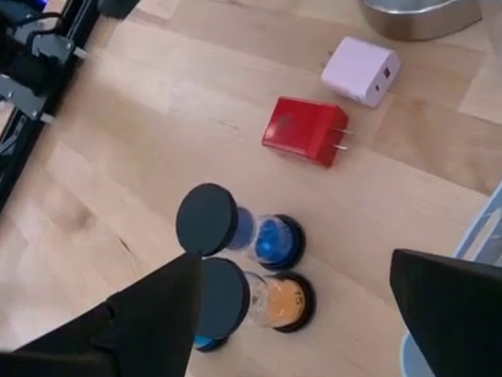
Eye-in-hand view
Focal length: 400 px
The vertical direction in the picture that takes the orange-sand timer near [268, 299] to the pink charger near [362, 66] is up.
Compared with the pink charger near [362, 66], the orange-sand timer near [268, 299] sits to the left in the photo.
Looking at the image, the red block near [308, 123] is positioned relative to the orange-sand timer near [268, 299] in this vertical direction: up.
